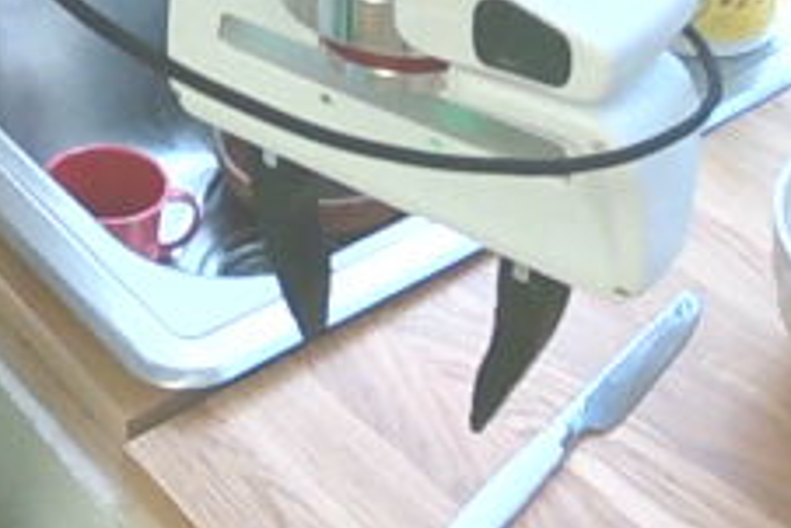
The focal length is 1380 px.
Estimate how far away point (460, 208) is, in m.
0.461
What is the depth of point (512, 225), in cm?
44.9
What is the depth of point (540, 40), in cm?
38.7
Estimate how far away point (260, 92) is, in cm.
50.1
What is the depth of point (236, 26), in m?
0.497
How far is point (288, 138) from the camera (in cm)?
50.2
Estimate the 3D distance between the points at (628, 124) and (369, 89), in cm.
10.0
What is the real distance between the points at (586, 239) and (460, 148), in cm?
5.0
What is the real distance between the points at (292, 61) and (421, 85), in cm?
5.4
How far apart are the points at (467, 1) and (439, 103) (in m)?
0.060
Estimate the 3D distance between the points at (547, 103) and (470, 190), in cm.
5.9
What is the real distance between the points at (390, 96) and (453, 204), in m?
0.042
